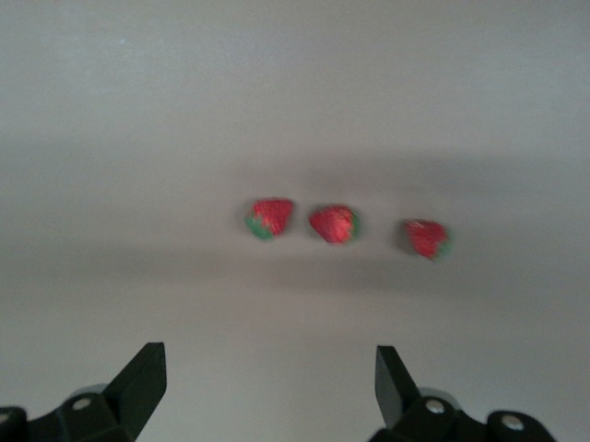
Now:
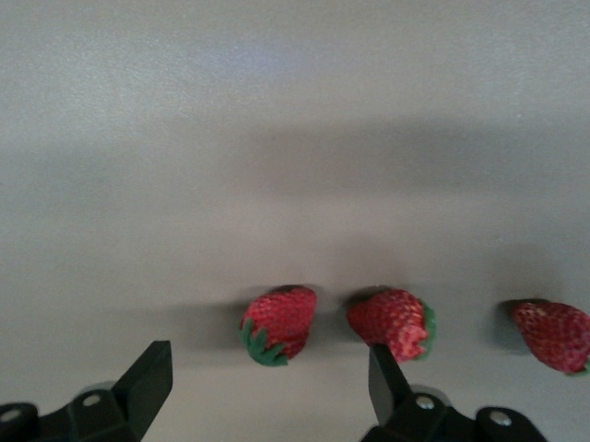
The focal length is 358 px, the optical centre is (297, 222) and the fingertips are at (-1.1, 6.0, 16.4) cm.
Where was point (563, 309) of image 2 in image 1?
[432, 224]
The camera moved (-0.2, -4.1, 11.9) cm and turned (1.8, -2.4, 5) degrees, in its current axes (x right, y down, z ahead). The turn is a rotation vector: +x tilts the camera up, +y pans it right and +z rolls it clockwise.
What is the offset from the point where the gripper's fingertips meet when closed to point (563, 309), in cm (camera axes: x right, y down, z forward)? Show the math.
Match in image 1: (432, 224)
Lens distortion: small
Without the rotation = (432, 224) rotated by (-1.8, 2.4, -5) degrees = (450, 223)
Parallax in x = 450 - 563 = -113 px
Pixels from centre = 450 - 297 = 153 px
Depth = (focal length × move right - pixels from centre × move ahead) / parallax = (358 × (-0.2) - 153 × 11.9) / (-113) = (-71.6 - 1820.7) / (-113) = -1892.3 / (-113) = 16.7 cm
Right of the camera ≈ 12.6 cm
Down from the camera ≈ 4.1 cm
From the fingertips = (right, down, depth) - fingertips = (12.6, 4.1, 16.7) - (-1.1, 6.0, 16.4) = (13.7, -1.9, 0.3) cm
If I closed now, would that point be between the fingertips? no
